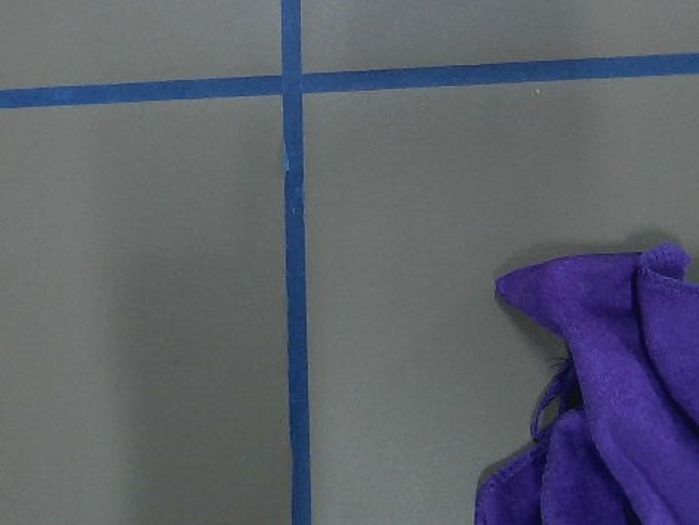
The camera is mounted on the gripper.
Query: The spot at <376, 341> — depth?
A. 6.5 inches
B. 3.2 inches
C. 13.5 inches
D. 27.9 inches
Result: C. 13.5 inches
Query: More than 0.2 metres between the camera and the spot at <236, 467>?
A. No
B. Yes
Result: B. Yes
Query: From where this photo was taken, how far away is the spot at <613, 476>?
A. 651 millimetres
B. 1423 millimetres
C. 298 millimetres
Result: C. 298 millimetres
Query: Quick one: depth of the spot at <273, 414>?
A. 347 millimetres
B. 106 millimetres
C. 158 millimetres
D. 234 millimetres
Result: A. 347 millimetres
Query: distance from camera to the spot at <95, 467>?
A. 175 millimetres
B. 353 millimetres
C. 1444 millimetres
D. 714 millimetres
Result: B. 353 millimetres
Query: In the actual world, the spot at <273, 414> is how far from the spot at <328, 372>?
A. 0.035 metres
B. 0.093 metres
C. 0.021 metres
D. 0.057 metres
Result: A. 0.035 metres
